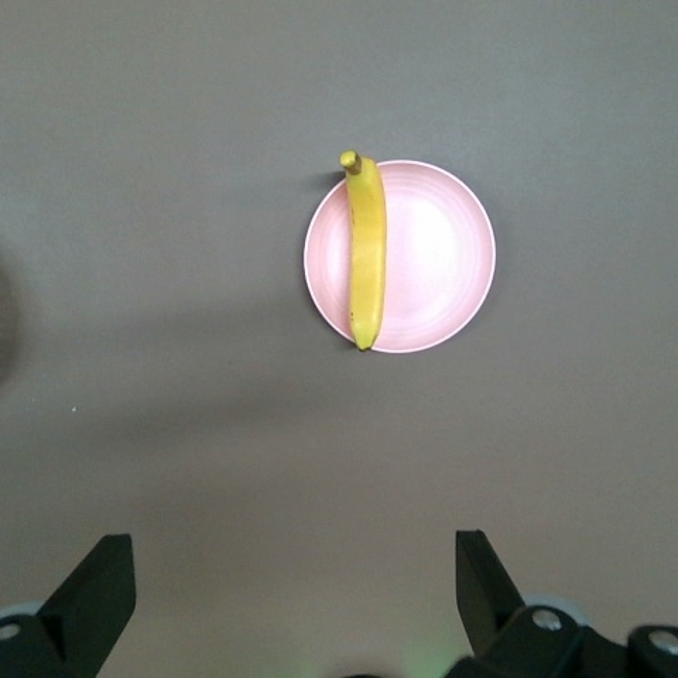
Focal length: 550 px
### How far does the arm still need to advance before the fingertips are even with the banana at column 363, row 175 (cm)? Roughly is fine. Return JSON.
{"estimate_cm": 36}

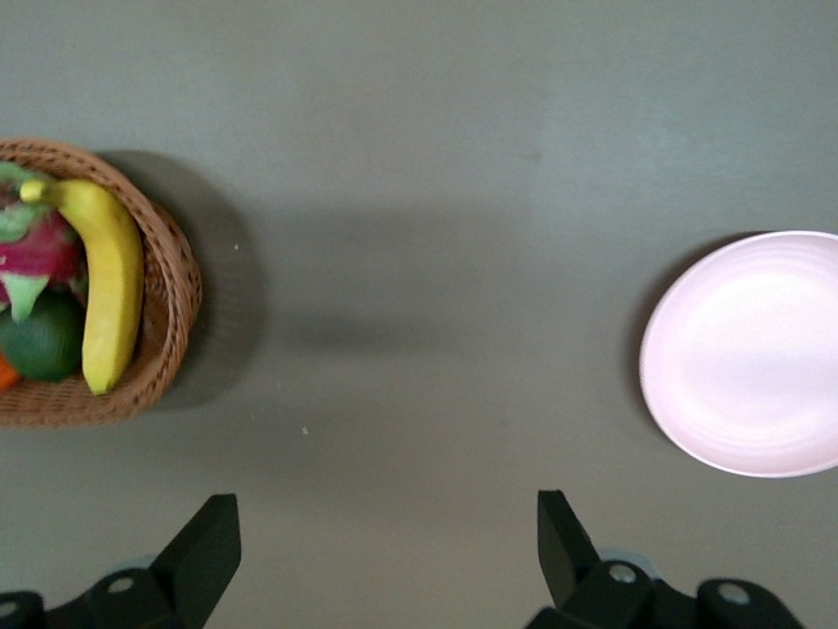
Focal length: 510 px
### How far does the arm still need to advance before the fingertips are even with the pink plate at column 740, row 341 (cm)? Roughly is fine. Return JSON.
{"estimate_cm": 23}

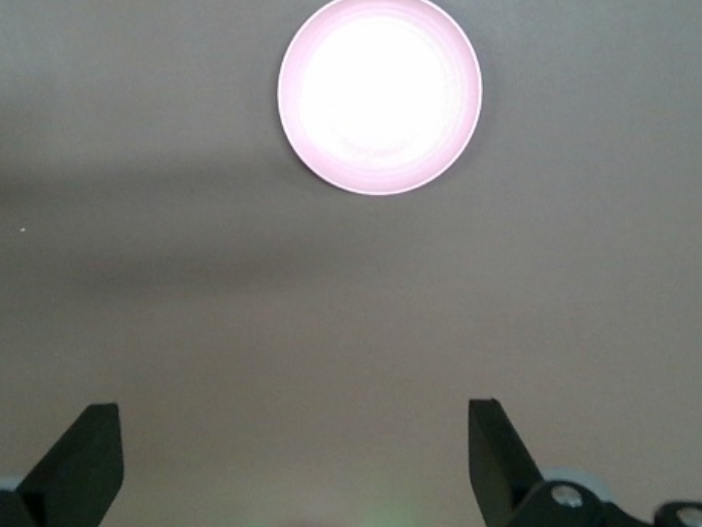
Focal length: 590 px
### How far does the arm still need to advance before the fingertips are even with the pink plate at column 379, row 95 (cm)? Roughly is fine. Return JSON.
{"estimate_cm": 43}

